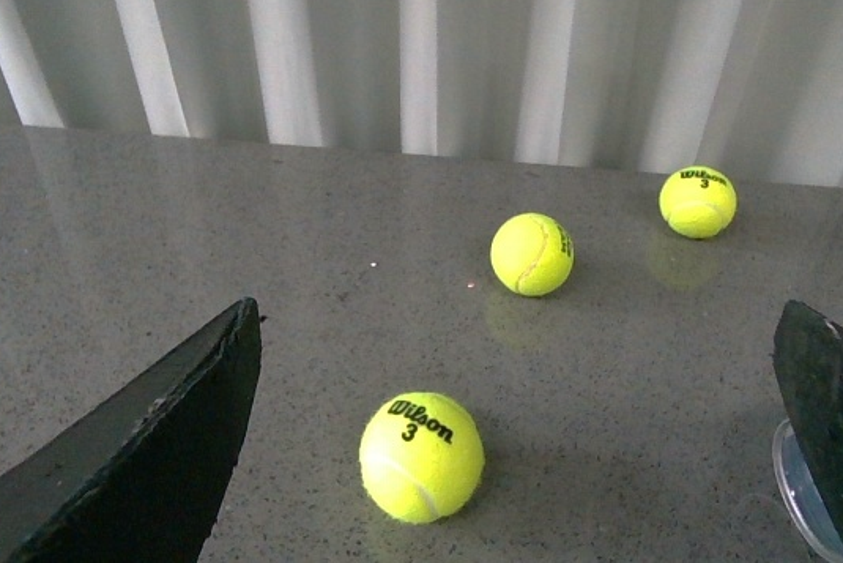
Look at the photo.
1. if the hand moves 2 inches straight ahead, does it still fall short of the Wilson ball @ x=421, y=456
Yes.
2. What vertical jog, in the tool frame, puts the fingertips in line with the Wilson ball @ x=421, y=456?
8 inches down.
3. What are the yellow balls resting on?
The yellow balls are on a speckled grey surface.
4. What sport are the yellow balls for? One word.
Tennis
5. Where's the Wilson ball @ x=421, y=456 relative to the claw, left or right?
Left.
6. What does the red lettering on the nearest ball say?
The lettering on the nearest ball is black, not red, and it says "Wilson 3".
